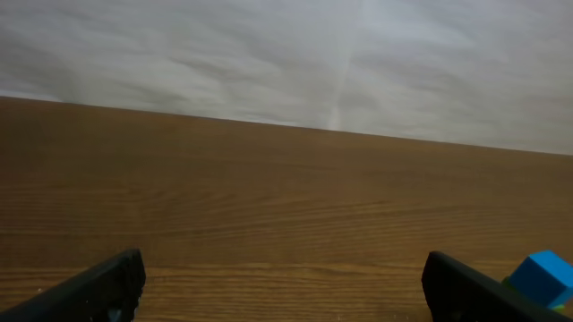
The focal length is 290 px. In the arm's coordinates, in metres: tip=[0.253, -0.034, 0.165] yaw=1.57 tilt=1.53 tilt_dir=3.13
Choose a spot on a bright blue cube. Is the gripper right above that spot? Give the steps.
Bright blue cube: at (542, 277)
Spot straight below the gripper: below the image
Offset right in the image ≈ 0.205 m
Offset up in the image ≈ 0.082 m
Image right, in the arm's axes = (cos(yaw), sin(yaw)) = (cos(1.57), sin(1.57)) = (0.001, 1.000)
Image up, in the arm's axes = (-sin(yaw), cos(yaw)) = (-1.000, 0.001)
Move = offset right · image right + offset up · image up = 0.205 · (0.001, 1.000) + 0.082 · (-1.000, 0.001) = (-0.082, 0.205) m
Target = tip + move = (0.253, -0.034) + (-0.082, 0.205) = (0.171, 0.171) m
Distance to move = √((-0.082)² + 0.205²) = 0.221 m
Lined up (within 0.02 m)? 0.221 ≥ 0.02, so no
